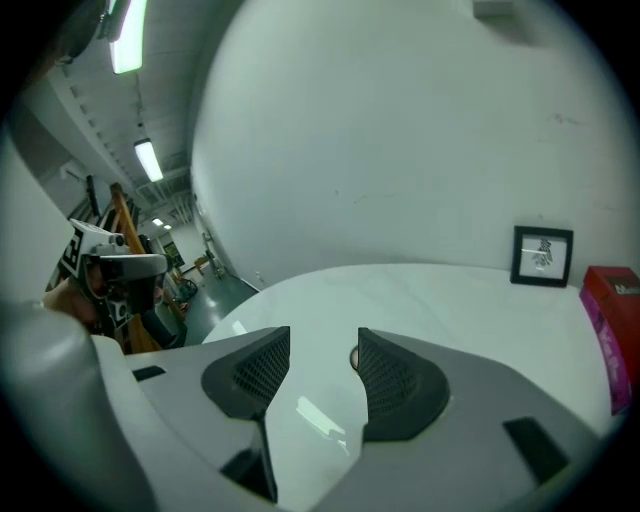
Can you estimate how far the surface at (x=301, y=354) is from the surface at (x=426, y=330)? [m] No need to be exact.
~0.21 metres
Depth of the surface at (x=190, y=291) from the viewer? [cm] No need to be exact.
~261 centimetres
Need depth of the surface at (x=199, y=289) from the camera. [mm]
~2849 millimetres
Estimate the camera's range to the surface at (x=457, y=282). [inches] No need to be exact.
~10 inches
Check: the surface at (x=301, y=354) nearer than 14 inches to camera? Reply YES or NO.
YES
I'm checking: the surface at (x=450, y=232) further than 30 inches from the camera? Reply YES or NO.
NO
